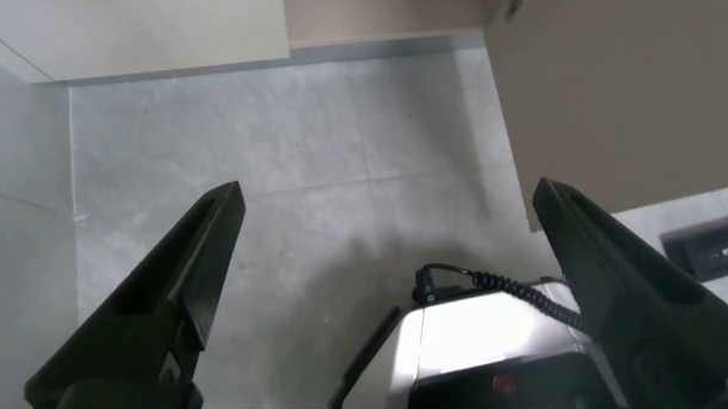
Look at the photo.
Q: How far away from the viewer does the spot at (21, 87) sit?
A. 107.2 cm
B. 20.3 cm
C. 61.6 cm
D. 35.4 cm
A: C
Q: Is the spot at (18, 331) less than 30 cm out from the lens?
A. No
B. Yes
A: A
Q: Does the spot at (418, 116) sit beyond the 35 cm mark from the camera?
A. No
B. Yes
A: B
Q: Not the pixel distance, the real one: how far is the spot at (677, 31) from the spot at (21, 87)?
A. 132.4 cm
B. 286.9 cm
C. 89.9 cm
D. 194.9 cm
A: C
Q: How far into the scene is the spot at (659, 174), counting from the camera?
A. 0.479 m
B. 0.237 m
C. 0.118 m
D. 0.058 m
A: A
